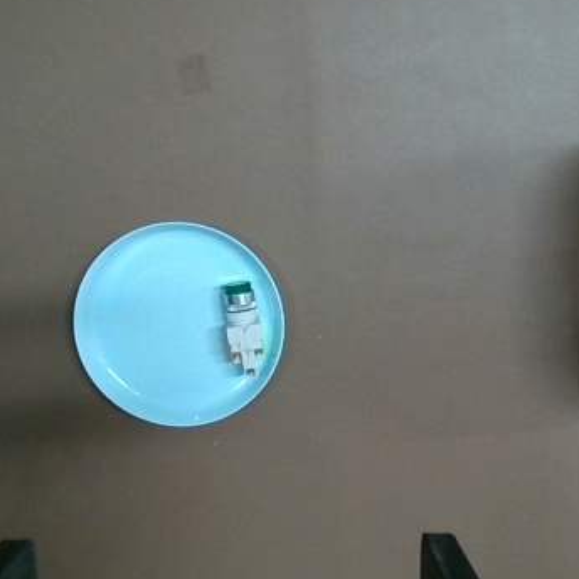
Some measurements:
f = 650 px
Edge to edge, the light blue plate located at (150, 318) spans 18.5 centimeters.
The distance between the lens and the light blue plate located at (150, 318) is 58.5 centimeters.
